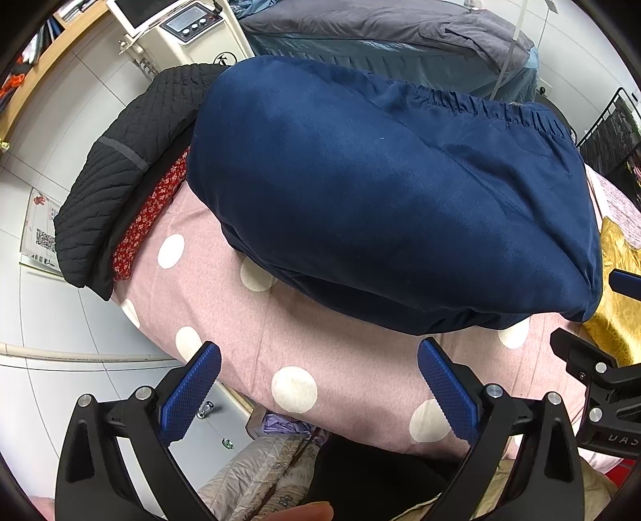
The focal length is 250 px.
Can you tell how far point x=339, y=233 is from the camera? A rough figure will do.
~12 centimetres
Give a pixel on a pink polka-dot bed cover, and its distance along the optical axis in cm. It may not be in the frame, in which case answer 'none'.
x=281, y=354, 32 centimetres
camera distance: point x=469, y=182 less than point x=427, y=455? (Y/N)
Y
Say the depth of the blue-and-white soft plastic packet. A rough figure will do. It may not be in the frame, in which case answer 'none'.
none
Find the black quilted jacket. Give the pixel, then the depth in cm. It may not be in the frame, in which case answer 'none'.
x=121, y=169, 32 centimetres
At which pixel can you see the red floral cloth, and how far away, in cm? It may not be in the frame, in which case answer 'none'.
x=156, y=208, 42 centimetres
